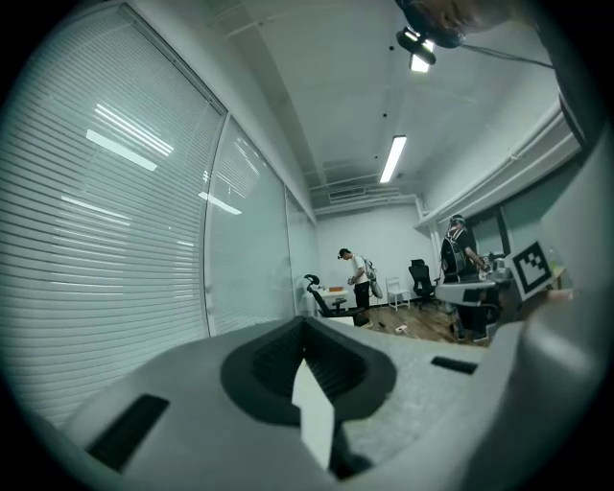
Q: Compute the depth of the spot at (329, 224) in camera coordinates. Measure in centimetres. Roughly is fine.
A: The spot at (329, 224) sits about 393 centimetres away.
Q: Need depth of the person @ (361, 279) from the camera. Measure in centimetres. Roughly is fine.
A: Roughly 244 centimetres from the viewpoint.
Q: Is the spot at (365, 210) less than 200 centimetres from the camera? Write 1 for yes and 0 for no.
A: 0
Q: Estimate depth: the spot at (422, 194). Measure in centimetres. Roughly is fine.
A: Looks like 322 centimetres.
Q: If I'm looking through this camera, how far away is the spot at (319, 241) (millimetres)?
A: Somewhere near 3895 millimetres.
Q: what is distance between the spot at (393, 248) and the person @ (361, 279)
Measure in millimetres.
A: They're about 1750 millimetres apart.
